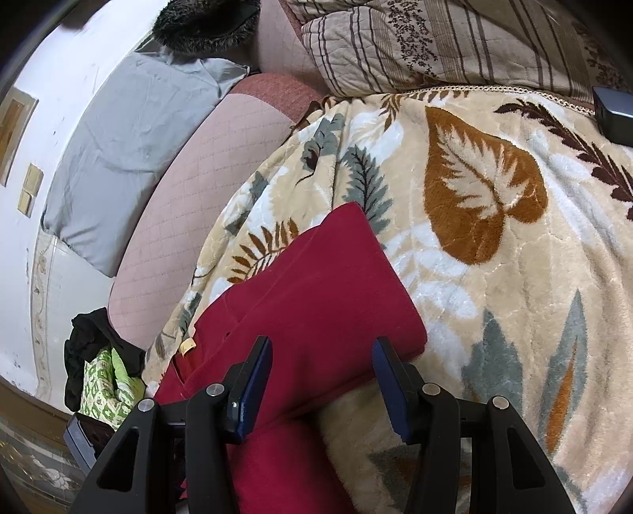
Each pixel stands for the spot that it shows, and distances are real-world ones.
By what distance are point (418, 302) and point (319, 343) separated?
0.069 meters

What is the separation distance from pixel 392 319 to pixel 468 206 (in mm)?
98

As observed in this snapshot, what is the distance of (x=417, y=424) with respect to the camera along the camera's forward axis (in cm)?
6.4

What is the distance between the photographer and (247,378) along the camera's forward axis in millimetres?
83

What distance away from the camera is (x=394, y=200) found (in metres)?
0.200

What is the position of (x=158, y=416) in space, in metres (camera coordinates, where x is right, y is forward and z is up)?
(-0.054, 0.060, -0.046)

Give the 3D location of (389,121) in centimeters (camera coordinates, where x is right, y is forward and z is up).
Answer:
(9.1, 25.3, 20.1)

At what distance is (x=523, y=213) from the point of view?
0.103m

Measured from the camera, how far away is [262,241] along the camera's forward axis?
33.3cm

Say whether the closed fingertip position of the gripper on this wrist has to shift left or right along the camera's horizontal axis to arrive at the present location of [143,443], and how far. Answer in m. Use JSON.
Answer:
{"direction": "left", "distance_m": 0.053}

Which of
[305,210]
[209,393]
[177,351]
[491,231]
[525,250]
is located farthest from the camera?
[177,351]

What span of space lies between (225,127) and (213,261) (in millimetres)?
264

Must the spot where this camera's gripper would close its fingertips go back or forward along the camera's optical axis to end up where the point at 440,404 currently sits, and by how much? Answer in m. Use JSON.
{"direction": "back", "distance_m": 0.064}

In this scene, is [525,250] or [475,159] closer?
[525,250]

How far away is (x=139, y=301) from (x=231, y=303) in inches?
12.42

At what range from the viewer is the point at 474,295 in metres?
0.124

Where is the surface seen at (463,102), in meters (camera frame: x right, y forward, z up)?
(0.156, 0.176, 0.191)

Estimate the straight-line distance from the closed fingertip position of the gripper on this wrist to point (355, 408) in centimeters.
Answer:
5.6

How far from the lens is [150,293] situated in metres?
0.430

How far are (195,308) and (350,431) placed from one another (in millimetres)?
392

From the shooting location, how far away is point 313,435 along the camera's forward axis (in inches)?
6.08

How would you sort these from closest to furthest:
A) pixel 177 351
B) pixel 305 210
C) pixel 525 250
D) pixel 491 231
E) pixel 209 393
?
pixel 209 393, pixel 525 250, pixel 491 231, pixel 305 210, pixel 177 351

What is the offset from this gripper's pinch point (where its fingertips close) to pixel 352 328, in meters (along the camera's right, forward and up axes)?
(0.019, 0.011, 0.008)

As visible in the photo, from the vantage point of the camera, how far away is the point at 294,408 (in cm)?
16.1

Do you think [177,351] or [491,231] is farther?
[177,351]

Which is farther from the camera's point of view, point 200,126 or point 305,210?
point 200,126

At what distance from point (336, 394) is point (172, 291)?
1.397 ft
